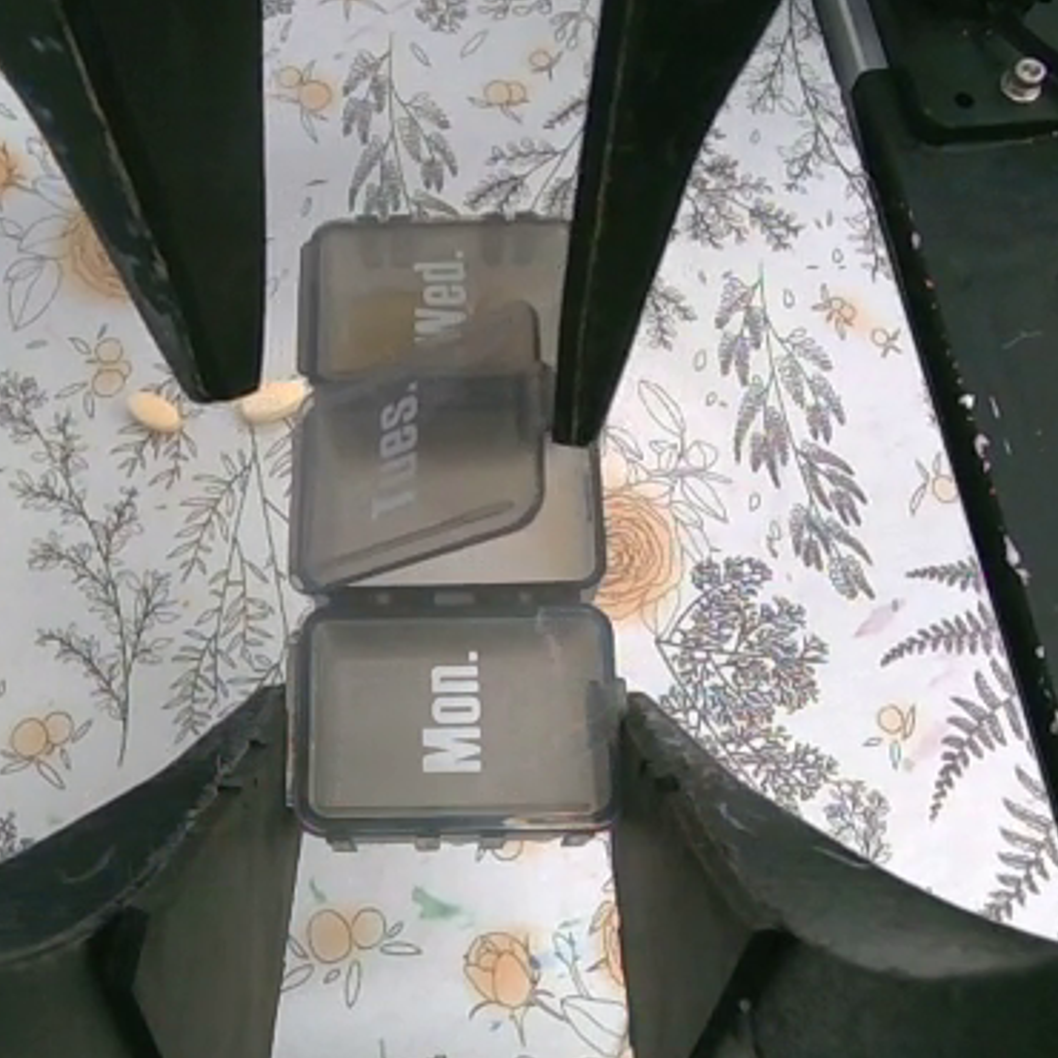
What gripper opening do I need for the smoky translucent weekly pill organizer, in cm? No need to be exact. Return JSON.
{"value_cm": 4}

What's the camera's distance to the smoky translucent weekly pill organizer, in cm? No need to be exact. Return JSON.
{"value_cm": 13}

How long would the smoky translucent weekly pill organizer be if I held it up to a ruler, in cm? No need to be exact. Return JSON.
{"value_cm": 8}

